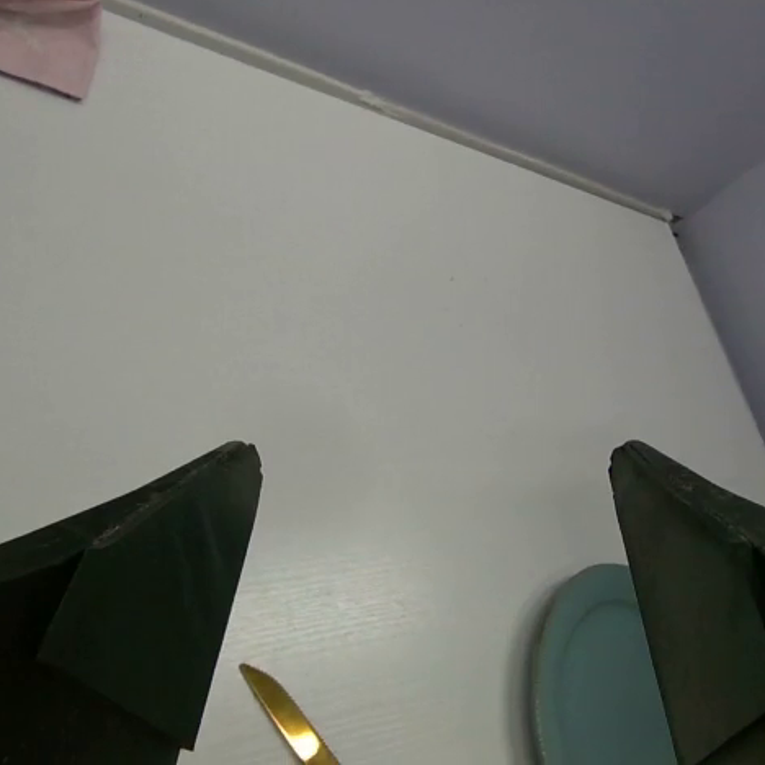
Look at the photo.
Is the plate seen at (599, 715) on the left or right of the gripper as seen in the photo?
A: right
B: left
A
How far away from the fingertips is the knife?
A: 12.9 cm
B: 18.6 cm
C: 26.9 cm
C
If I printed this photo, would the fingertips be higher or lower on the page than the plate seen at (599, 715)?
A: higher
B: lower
A
